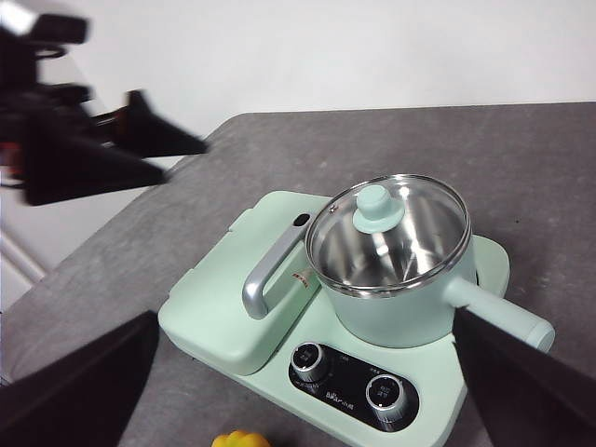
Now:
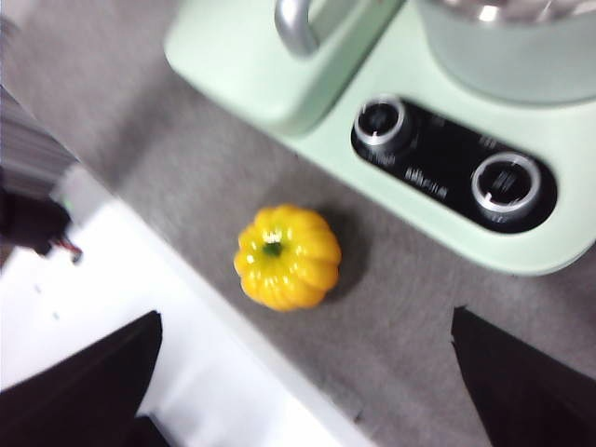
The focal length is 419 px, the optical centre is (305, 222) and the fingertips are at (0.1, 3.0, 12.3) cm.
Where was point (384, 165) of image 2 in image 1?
[311, 391]
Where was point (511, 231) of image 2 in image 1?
[395, 430]
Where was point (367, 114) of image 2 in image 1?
[299, 354]
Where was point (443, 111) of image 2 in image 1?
[347, 350]
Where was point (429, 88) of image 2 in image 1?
[338, 337]
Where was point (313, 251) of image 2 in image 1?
out of view
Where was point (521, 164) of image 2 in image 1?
[393, 379]
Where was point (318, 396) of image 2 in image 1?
out of view
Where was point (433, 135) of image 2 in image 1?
[342, 367]
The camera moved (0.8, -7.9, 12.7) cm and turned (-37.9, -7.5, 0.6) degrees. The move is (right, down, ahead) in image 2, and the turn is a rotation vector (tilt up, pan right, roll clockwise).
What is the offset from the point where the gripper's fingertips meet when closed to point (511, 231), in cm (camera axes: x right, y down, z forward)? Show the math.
Same point in image 1: (395, 430)
Lens distortion: small
With the camera's turn undone = (395, 430) rotated by (37.9, 7.5, -0.6) degrees = (446, 137)
Parallax in y = 137 - 231 = -94 px
Pixels from centre = 137 - 222 = -85 px
Depth = (focal length · move down - pixels from centre · move ahead) / parallax = (419 · (-7.9) - (-85) · 12.7) / (-94) = (-3310.1 - (-1079.5)) / (-94) = -2230.6 / (-94) = 23.7 cm
Right of the camera = (x - centre x) · depth / focal length = (511 - 305) · 23.7 / 419 = 11.7 cm
Down from the camera = (y - centre y) · depth / focal length = (231 - 222) · 23.7 / 419 = 0.5 cm
Offset = (right, down, depth) - fingertips = (11.7, 0.5, 23.7) - (0.1, 3.0, 12.3) = (11.6, -2.5, 11.4) cm
Between the fingers? no
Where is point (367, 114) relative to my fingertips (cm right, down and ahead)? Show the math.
Same point in image 1: (299, 354)
Lens distortion: small
With the camera's turn undone = (299, 354) rotated by (37.9, 7.5, -0.6) degrees = (356, 65)
Parallax in y = 65 - 114 = -49 px
Pixels from centre = 65 - 222 = -157 px
Depth = (focal length · move down - pixels from centre · move ahead) / parallax = (419 · (-7.9) - (-157) · 12.7) / (-49) = (-3310.1 - (-1993.9)) / (-49) = -1316.2 / (-49) = 26.9 cm
Right of the camera = (x - centre x) · depth / focal length = (367 - 305) · 26.9 / 419 = 4.0 cm
Down from the camera = (y - centre y) · depth / focal length = (114 - 222) · 26.9 / 419 = -6.9 cm
Offset = (right, down, depth) - fingertips = (4.0, -6.9, 26.9) - (0.1, 3.0, 12.3) = (3.9, -9.9, 14.6) cm
Between the fingers? no
